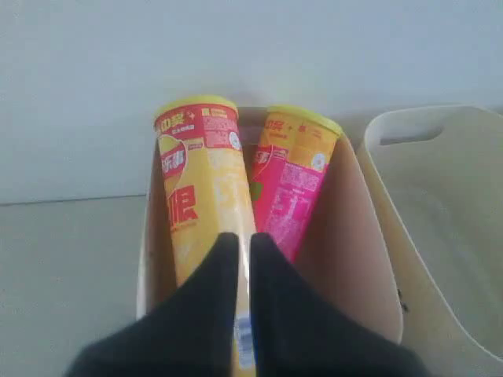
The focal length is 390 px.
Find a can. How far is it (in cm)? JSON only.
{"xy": [295, 147], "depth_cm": 31.3}
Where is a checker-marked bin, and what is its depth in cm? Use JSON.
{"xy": [432, 160], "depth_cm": 44.2}
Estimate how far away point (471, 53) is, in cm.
33.0
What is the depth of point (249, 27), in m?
0.275
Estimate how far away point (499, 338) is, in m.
0.389
